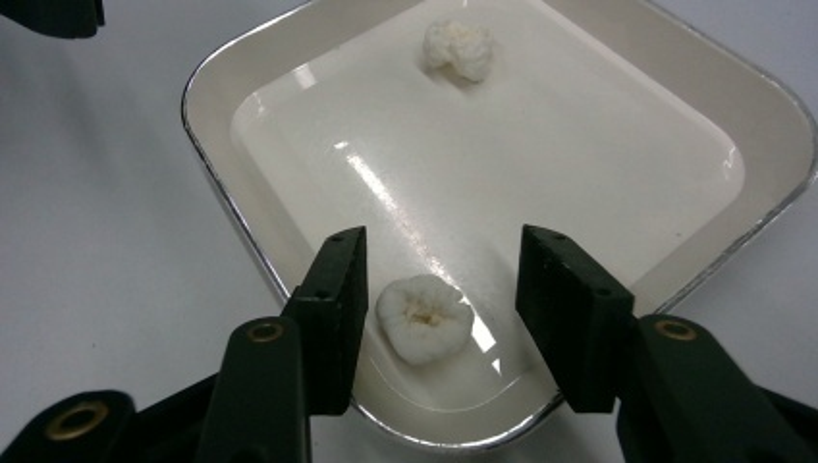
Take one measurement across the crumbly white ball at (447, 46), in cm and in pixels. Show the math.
True size ≈ 2.4 cm
Edges: (423, 40), (488, 57)
Size in the image = sqrt((488 - 423)^2 + (57 - 40)^2) = 67 px
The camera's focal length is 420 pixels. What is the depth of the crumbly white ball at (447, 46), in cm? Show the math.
Distance from the camera = focal length * true size / size in the image = 420 * 2.4 / 67 = 15.0 cm
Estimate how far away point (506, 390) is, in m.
0.103
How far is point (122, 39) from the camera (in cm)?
17.9
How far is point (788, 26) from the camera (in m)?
0.158
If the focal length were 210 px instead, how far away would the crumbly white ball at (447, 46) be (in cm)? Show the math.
Distance from the camera = focal length * true size / size in the image = 210 * 2.4 / 67 = 7.5 cm
